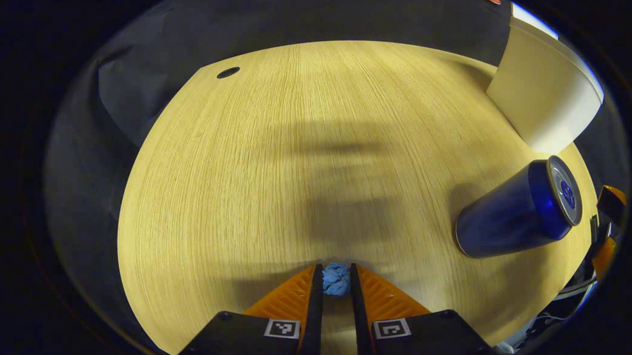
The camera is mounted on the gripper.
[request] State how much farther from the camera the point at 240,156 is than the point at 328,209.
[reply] ~45 millimeters
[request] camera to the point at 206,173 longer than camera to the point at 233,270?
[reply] Yes
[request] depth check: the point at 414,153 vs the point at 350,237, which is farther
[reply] The point at 414,153
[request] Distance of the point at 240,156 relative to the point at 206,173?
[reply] ~51 millimeters
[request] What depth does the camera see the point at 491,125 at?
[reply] ~221 millimeters
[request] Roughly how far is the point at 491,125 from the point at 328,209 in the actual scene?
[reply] ~322 millimeters
